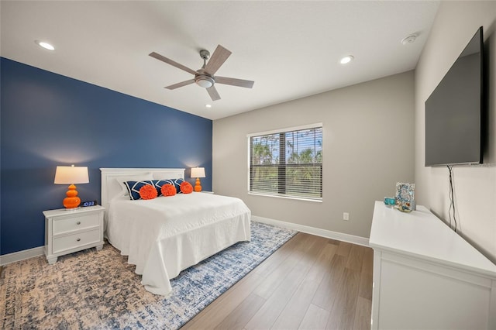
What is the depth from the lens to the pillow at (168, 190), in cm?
323.0
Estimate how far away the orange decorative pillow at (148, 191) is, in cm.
292.6
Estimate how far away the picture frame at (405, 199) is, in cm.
174.0
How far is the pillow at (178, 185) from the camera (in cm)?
361.9
